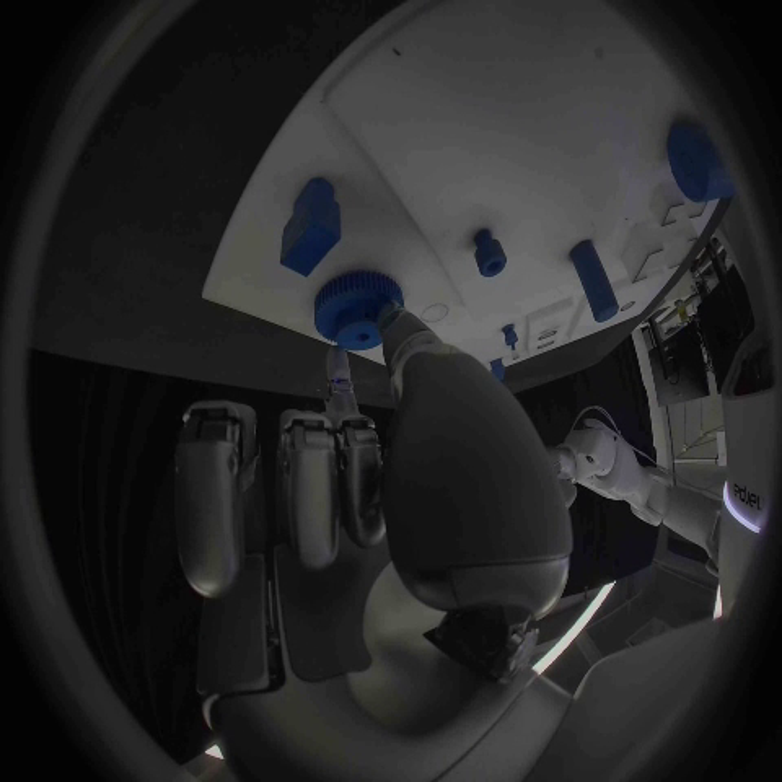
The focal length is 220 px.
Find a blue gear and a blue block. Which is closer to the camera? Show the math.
Blue gear: at (349, 308), depth ≈ 12.4 cm
Blue block: at (313, 228), depth ≈ 6.0 cm
Depths: 6.0 < 12.4
Closer: blue block
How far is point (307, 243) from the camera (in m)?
0.064
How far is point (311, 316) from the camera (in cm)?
14.6
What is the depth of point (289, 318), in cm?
14.2
